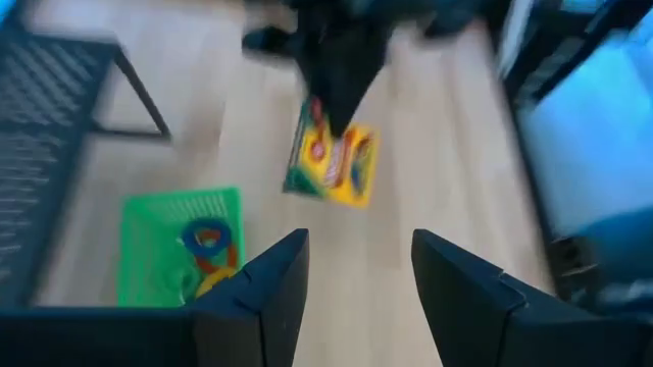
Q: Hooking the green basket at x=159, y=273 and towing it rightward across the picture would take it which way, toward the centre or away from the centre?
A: toward the centre
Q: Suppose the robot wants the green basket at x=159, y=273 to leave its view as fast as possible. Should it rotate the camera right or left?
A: right
